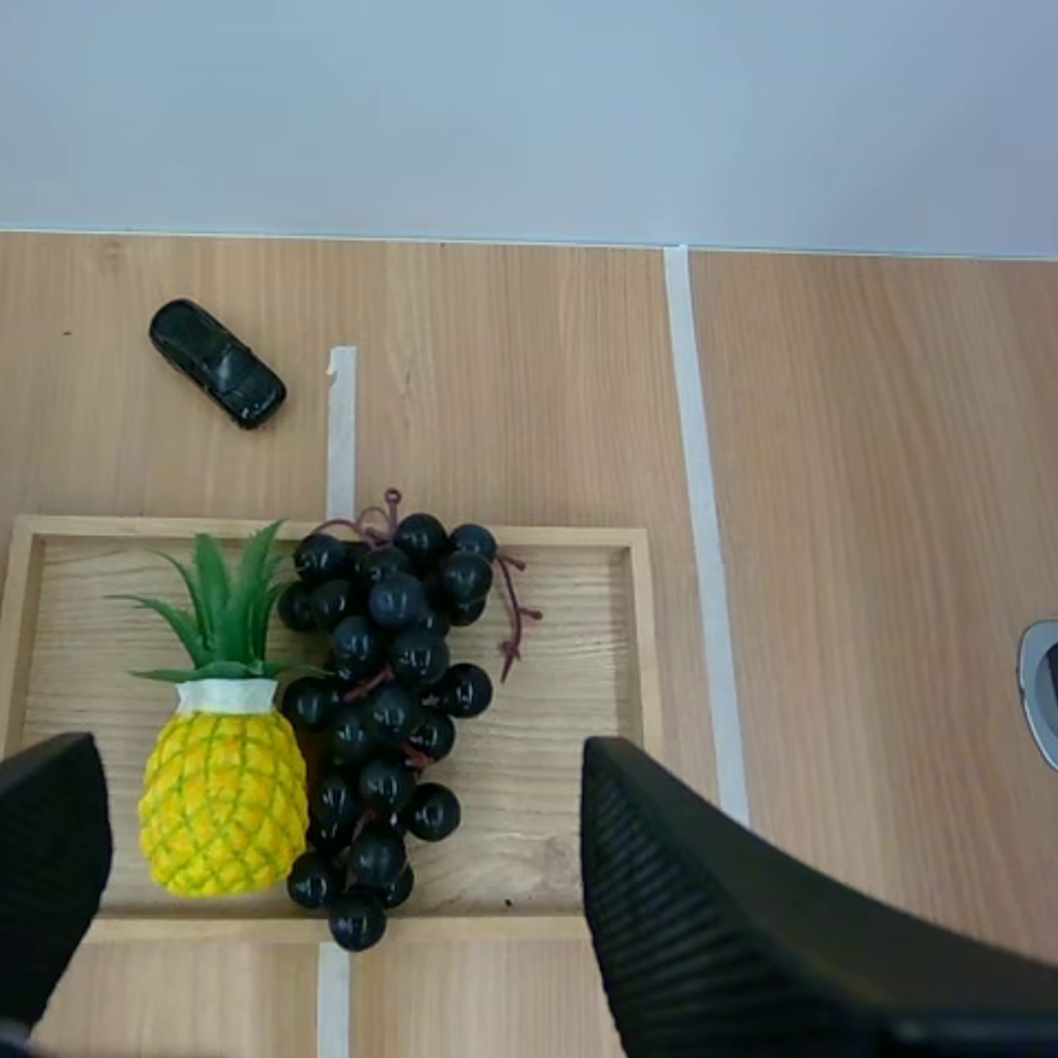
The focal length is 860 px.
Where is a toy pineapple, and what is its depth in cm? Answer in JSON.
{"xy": [225, 772], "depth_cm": 28.9}
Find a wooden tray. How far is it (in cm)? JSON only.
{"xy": [505, 880], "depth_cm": 33.9}
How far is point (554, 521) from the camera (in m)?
0.389
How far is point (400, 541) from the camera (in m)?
0.334
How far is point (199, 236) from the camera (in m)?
0.418
